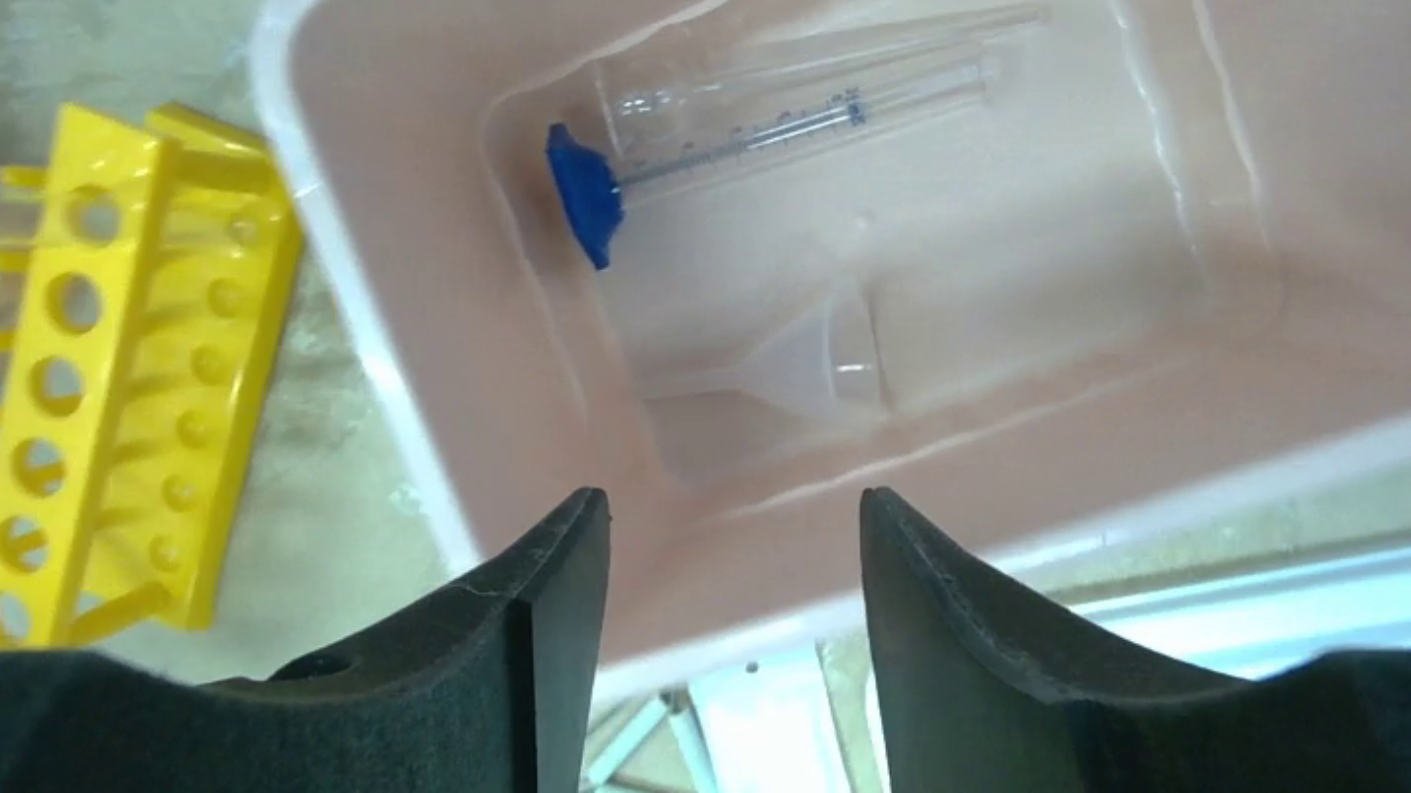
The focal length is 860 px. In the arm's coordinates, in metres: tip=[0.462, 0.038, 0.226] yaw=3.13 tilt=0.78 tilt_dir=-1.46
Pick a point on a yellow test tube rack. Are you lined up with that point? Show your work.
Yellow test tube rack: pixel (109, 382)
Going straight down, the gripper lands at: (798, 390)
Offset right in the image: about -0.241 m
Offset up in the image: about 0.008 m
Image right, in the arm's axes = (cos(yaw), sin(yaw)) = (cos(3.13), sin(3.13)) = (-1.000, 0.012)
Image up, in the arm's axes = (-sin(yaw), cos(yaw)) = (-0.012, -1.000)
Move = offset right * image right + offset up * image up = -0.241 * (-1.000, 0.012) + 0.008 * (-0.012, -1.000) = (0.241, -0.011) m
New position = tip + move = (0.462, 0.038) + (0.241, -0.011) = (0.703, 0.027) m
Distance to move = sqrt(0.241^2 + (-0.011)^2) = 0.241 m
Lined up (within 0.02 m)? 0.241 >= 0.02, so no
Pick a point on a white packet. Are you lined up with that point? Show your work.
White packet: pixel (778, 758)
Going straight down, the gripper lands at: (798, 390)
Offset right in the image: about -0.008 m
Offset up in the image: about -0.168 m
Image right, in the arm's axes = (cos(yaw), sin(yaw)) = (cos(3.13), sin(3.13)) = (-1.000, 0.012)
Image up, in the arm's axes = (-sin(yaw), cos(yaw)) = (-0.012, -1.000)
Move = offset right * image right + offset up * image up = -0.008 * (-1.000, 0.012) + (-0.168) * (-0.012, -1.000) = (0.010, 0.168) m
New position = tip + move = (0.462, 0.038) + (0.010, 0.168) = (0.472, 0.206) m
Distance to move = sqrt(0.010^2 + 0.168^2) = 0.168 m
Lined up (within 0.02 m)? 0.168 >= 0.02, so no
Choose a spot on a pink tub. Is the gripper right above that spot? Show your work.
Pink tub: pixel (1390, 404)
Going straight down, the gripper lands at: (798, 390)
Offset right in the image: about 0.153 m
Offset up in the image: about 0.011 m
Image right, in the arm's axes = (cos(yaw), sin(yaw)) = (cos(3.13), sin(3.13)) = (-1.000, 0.012)
Image up, in the arm's axes = (-sin(yaw), cos(yaw)) = (-0.012, -1.000)
Move = offset right * image right + offset up * image up = 0.153 * (-1.000, 0.012) + 0.011 * (-0.012, -1.000) = (-0.153, -0.009) m
New position = tip + move = (0.462, 0.038) + (-0.153, -0.009) = (0.309, 0.029) m
Distance to move = sqrt((-0.153)^2 + (-0.009)^2) = 0.153 m
Lined up (within 0.02 m)? 0.153 >= 0.02, so no
